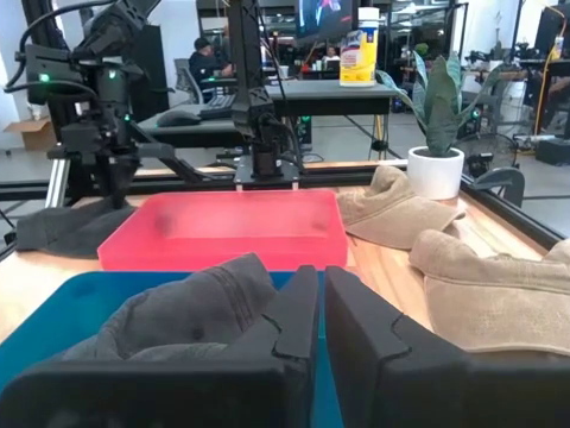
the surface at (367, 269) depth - 18.4 inches
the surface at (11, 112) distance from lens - 198.4 inches
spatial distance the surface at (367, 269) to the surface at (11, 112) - 238.3 inches
